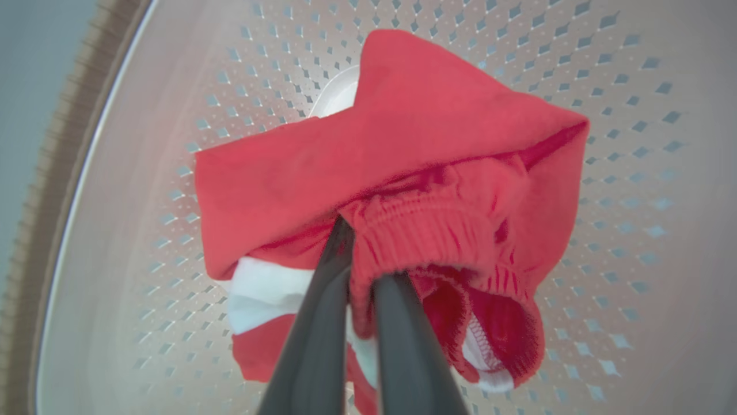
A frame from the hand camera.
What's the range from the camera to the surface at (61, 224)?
about 10.2 cm
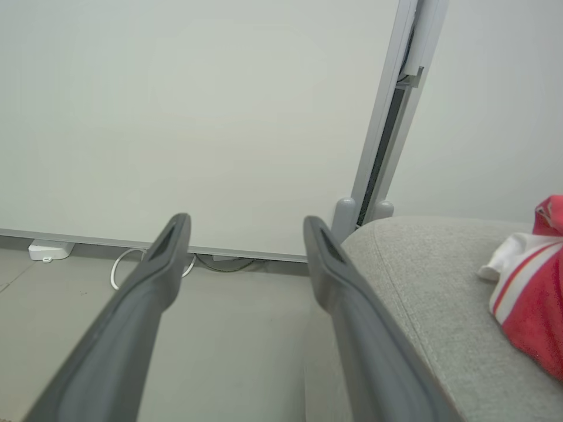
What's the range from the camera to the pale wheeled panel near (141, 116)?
about 52.2 cm
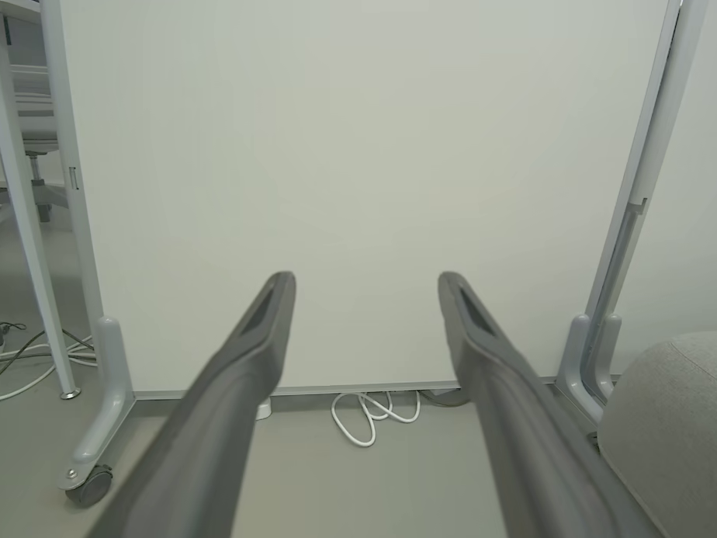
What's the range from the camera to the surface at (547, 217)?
about 71.4 cm
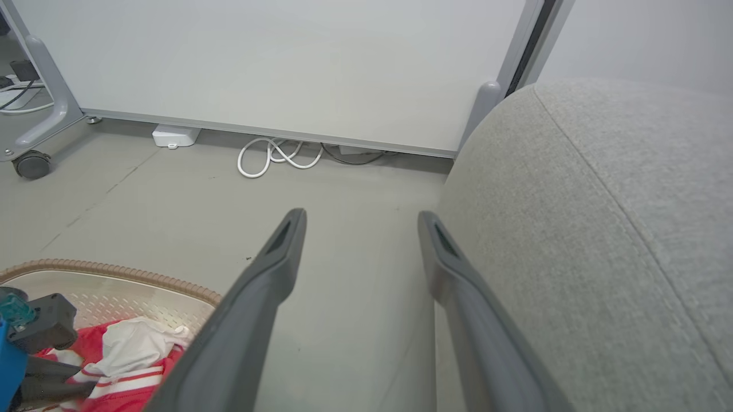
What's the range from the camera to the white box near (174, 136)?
about 68.5 cm
